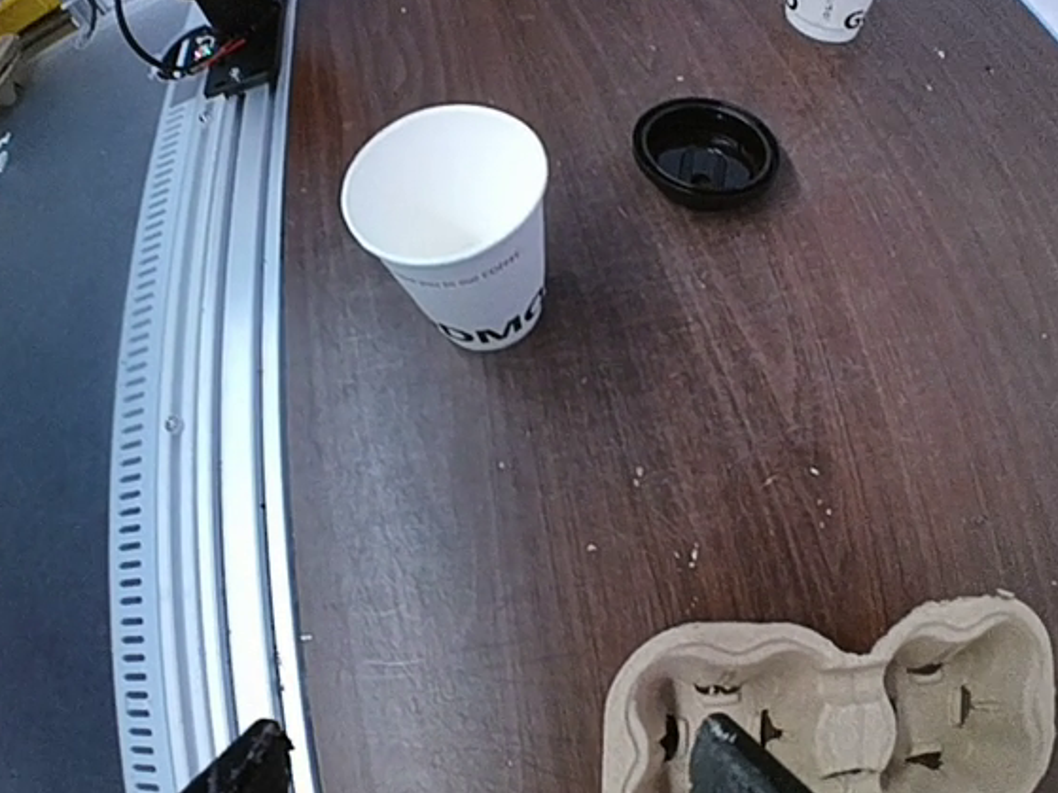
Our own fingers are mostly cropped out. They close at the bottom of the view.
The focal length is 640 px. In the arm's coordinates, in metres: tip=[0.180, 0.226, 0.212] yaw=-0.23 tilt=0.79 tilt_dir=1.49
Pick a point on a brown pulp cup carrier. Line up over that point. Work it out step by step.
Brown pulp cup carrier: at (922, 735)
Going straight down, the gripper lands at: (560, 686)
Error right in the image ~ 0.180 m
Error up in the image ~ -0.047 m
Image right, in the arm's axes = (cos(yaw), sin(yaw)) = (cos(-0.23), sin(-0.23)) = (0.974, -0.228)
Image up, in the arm's axes = (-sin(yaw), cos(yaw)) = (0.228, 0.974)
Move = error right * image right + error up * image up = 0.180 * (0.974, -0.228) + (-0.047) * (0.228, 0.974) = (0.165, -0.087) m
Goal = tip + move = (0.180, 0.226) + (0.165, -0.087) = (0.345, 0.139) m
Length of the move = sqrt(0.165**2 + (-0.087)**2) = 0.187 m
Lined up before moving (within 0.02 m)? 0.187 >= 0.02, so no
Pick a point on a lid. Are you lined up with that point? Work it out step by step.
Lid: at (705, 152)
Going straight down, the gripper lands at: (560, 686)
Error right in the image ~ 0.111 m
Error up in the image ~ 0.298 m
Image right, in the arm's axes = (cos(yaw), sin(yaw)) = (cos(-0.23), sin(-0.23)) = (0.974, -0.228)
Image up, in the arm's axes = (-sin(yaw), cos(yaw)) = (0.228, 0.974)
Move = error right * image right + error up * image up = 0.111 * (0.974, -0.228) + 0.298 * (0.228, 0.974) = (0.176, 0.265) m
Goal = tip + move = (0.180, 0.226) + (0.176, 0.265) = (0.356, 0.491) m
Length of the move = sqrt(0.176**2 + 0.265**2) = 0.318 m
Lined up (within 0.02 m)? 0.318 >= 0.02, so no
